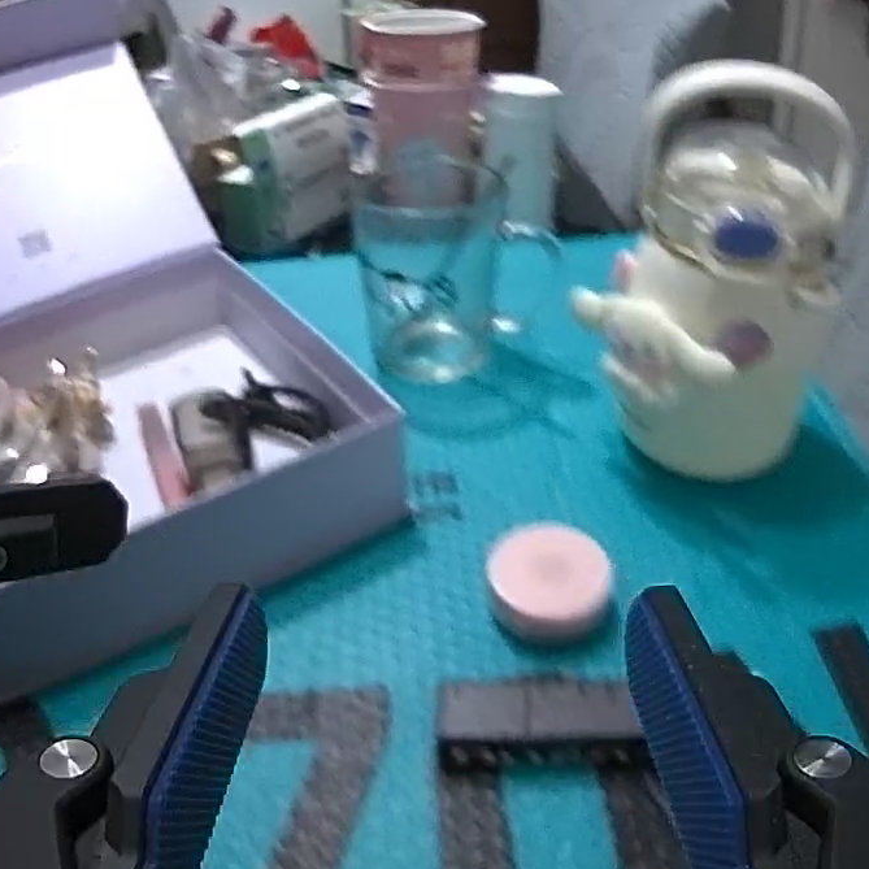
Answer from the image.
Query: A tool is carried from the round pink compact @ (548, 577) straight over to the white cartoon-dog bottle @ (724, 334). Does it head left or right in the picture?
Result: Right
Query: A gripper sweeps horizontally across the image from the left edge to the right edge. Which does it pass first, the round pink compact @ (548, 577) or the white cartoon-dog bottle @ (724, 334)?
Result: The round pink compact
Query: If y increases upward from the bottom of the image, is the y of the round pink compact @ (548, 577) minus the y of the white cartoon-dog bottle @ (724, 334) negative or positive?
Result: Negative
